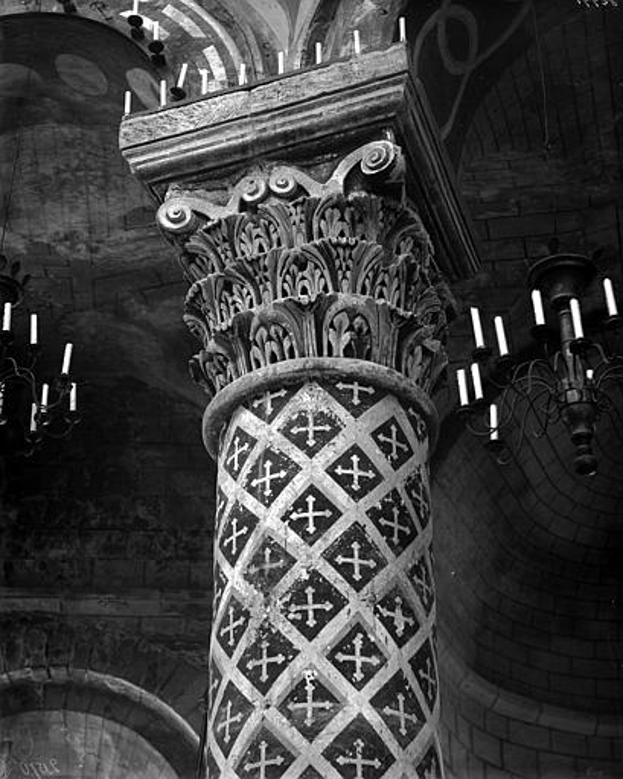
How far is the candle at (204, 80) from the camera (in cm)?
647.3
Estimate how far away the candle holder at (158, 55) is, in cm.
664.8
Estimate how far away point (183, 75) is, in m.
6.484
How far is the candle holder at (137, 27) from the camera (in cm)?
677.7
